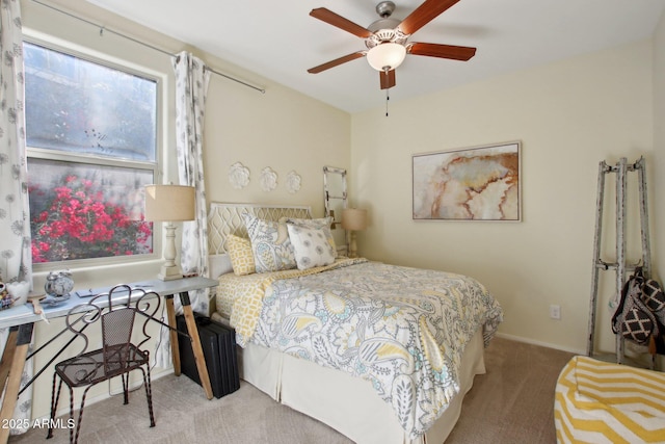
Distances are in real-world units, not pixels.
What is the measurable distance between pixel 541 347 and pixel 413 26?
2995 millimetres

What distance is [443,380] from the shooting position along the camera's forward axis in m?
1.50

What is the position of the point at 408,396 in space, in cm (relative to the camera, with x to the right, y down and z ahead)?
(34, 78, 144)

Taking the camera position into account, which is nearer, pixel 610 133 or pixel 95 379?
pixel 95 379

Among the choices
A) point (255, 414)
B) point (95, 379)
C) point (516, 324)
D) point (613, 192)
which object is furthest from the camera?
point (516, 324)

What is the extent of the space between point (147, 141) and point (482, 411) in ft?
10.1

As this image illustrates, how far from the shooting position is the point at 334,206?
4.21m

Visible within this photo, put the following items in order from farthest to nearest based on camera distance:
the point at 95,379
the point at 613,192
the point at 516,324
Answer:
1. the point at 516,324
2. the point at 613,192
3. the point at 95,379

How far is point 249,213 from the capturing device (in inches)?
124

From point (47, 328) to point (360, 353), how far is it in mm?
1955

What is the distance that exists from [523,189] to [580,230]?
0.59 meters

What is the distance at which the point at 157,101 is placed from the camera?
258 cm

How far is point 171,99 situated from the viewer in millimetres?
2625

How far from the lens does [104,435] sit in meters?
1.83

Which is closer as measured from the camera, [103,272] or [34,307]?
[34,307]

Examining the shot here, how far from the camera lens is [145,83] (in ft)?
8.36

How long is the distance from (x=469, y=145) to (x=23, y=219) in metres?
3.72

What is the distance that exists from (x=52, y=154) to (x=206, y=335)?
1.54 metres

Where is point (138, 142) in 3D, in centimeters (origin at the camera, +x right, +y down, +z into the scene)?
(-151, -61, 250)

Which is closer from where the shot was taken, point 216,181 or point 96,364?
point 96,364

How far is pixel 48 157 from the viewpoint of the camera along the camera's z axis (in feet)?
6.75

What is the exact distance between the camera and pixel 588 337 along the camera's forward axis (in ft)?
8.86

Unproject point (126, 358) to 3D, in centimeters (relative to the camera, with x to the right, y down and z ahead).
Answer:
(-111, 73, 173)
